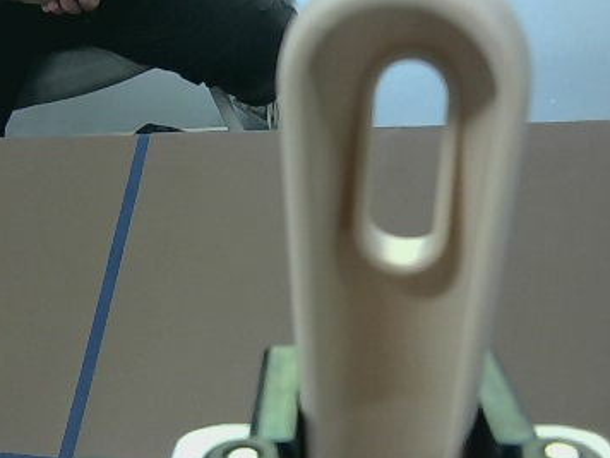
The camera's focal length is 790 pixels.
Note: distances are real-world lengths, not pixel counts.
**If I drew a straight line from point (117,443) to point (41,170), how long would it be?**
About 21.8cm.

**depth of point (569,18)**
Estimated at 152.5cm.

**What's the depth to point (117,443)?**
I'd say 48.0cm.

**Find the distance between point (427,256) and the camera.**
12.0cm, roughly.

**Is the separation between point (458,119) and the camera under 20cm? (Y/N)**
Y

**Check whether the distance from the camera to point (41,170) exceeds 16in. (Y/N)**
Y

